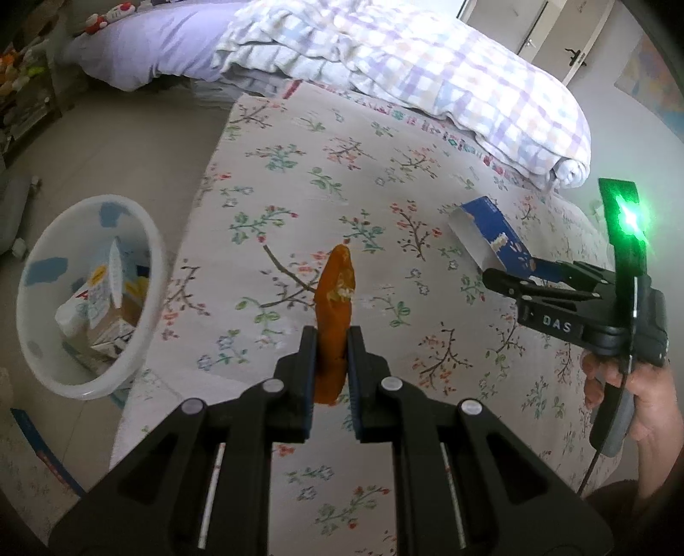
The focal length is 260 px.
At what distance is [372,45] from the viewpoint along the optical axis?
0.283m

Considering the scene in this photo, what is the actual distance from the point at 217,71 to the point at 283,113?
375 mm

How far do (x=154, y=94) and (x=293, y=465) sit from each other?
4.209 feet

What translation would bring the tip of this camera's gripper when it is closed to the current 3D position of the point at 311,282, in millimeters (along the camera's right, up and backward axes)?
(-14, 26, -55)

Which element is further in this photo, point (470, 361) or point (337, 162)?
point (337, 162)

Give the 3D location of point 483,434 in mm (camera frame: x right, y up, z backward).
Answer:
(40, -44, -51)

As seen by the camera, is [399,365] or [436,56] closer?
[399,365]

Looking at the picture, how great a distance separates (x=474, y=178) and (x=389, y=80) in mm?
182

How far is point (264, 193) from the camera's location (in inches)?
8.32

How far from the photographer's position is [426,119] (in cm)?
32.4

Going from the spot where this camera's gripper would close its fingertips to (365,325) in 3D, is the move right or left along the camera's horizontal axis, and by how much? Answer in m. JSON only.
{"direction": "right", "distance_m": 0.024}

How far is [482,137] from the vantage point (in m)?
0.300

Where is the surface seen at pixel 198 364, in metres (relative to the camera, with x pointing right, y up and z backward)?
(-0.083, -0.059, -0.141)

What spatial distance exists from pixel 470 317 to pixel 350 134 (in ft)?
0.767

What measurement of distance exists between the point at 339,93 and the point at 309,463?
40.8 centimetres

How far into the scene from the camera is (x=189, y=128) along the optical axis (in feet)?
2.212

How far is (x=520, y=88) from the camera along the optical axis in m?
0.244

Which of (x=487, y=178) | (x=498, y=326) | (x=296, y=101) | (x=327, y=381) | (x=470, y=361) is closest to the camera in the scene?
(x=327, y=381)

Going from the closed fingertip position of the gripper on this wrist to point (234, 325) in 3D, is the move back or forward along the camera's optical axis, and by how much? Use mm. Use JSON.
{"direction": "forward", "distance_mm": 28}

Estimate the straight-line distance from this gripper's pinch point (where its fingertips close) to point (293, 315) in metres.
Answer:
0.048

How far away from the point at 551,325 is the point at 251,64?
513mm

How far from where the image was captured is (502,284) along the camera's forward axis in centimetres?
18.1

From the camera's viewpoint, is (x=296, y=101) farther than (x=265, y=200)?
Yes

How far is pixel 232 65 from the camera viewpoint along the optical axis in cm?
33.1

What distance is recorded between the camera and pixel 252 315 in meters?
0.164

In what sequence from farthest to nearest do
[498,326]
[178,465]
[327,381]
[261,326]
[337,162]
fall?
[337,162]
[498,326]
[261,326]
[327,381]
[178,465]

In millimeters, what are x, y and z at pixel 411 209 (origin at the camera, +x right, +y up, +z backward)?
(77, 58, -244)
